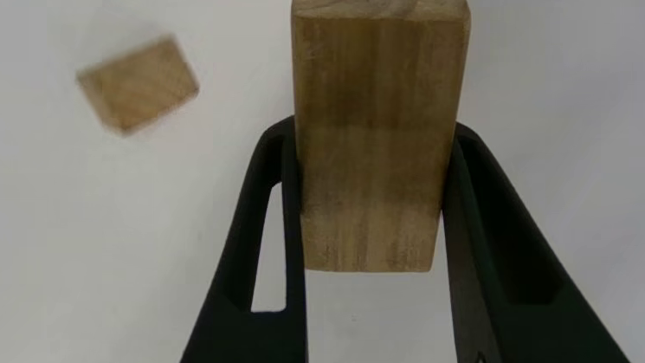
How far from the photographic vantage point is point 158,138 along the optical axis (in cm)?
24.0

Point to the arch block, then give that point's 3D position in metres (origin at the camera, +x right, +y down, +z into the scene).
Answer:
[375, 100], at (0.009, -0.014, 0.096)

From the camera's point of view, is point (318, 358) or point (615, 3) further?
point (318, 358)

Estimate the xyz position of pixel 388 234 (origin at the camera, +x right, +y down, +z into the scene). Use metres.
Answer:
(0.013, 0.011, 0.115)

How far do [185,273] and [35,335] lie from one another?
0.364 ft

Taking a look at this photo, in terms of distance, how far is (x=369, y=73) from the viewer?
3.64 inches

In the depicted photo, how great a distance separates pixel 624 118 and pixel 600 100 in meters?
0.012

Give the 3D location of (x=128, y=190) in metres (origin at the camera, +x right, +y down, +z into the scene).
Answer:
(-0.088, 0.004, 0.256)

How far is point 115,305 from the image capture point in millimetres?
296

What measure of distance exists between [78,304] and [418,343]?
17.9 cm

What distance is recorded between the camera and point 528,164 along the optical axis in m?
0.221

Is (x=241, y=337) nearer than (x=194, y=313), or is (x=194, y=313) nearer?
(x=241, y=337)

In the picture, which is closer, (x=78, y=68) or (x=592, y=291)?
(x=78, y=68)

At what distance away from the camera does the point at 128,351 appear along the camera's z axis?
0.314 metres

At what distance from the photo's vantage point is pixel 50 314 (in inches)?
12.09

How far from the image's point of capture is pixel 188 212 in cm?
25.8

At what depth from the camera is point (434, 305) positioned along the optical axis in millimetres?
266

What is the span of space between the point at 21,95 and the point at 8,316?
0.465 feet
